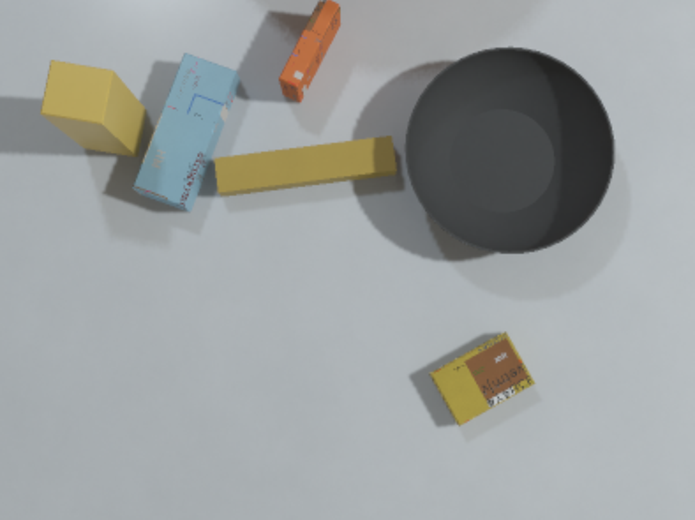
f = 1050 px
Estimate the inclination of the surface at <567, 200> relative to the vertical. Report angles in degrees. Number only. 50
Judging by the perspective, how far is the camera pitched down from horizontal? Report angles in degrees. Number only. 84
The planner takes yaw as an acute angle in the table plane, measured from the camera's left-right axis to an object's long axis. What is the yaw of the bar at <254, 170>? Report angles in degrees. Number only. 7
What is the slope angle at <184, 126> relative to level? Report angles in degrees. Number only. 0
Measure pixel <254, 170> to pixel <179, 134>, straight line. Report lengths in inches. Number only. 2
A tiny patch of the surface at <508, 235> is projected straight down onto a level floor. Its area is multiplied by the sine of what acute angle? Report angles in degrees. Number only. 47
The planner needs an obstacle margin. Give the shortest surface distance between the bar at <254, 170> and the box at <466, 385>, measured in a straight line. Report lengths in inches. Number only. 5
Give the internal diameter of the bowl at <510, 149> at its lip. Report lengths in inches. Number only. 5
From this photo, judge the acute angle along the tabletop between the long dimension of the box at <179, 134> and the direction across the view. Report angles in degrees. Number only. 70
